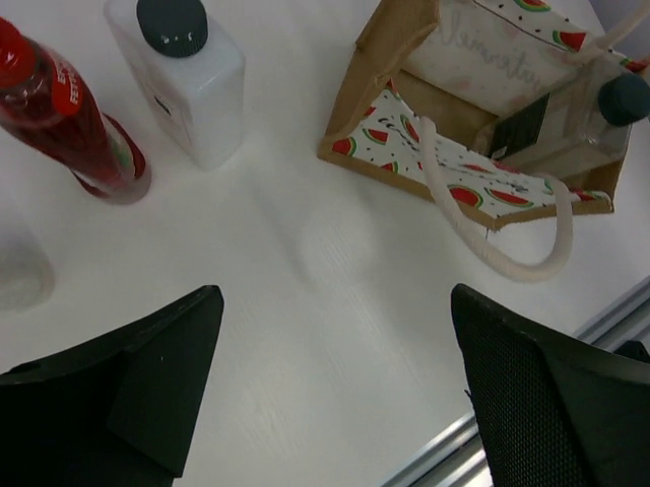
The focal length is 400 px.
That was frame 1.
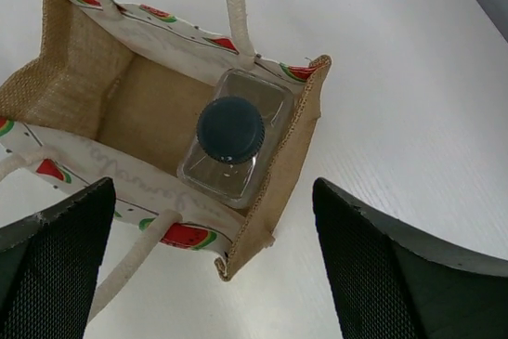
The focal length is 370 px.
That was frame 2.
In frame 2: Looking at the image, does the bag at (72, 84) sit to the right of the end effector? no
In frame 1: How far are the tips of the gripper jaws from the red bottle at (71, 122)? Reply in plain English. I estimate 178 mm.
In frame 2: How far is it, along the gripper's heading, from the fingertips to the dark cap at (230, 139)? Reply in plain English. 38 mm or so.
